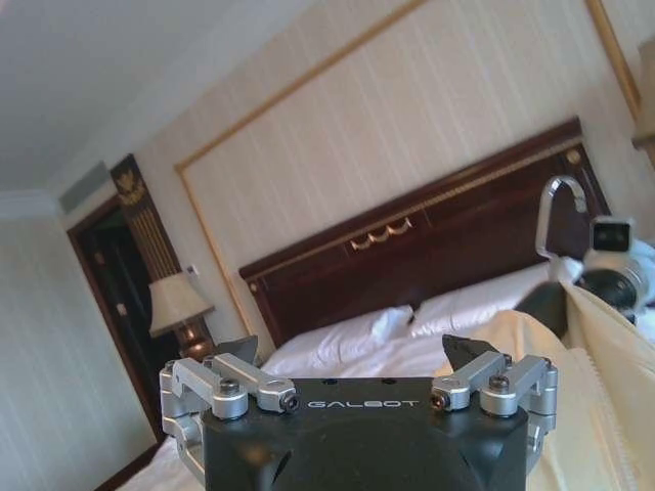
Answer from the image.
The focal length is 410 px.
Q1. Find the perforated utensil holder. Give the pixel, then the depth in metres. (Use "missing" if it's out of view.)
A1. missing

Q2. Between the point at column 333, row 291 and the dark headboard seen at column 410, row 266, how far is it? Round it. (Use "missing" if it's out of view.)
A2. 0.5 metres.

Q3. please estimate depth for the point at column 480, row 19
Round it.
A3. 1.7 metres.

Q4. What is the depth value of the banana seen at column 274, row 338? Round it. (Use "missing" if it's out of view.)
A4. missing

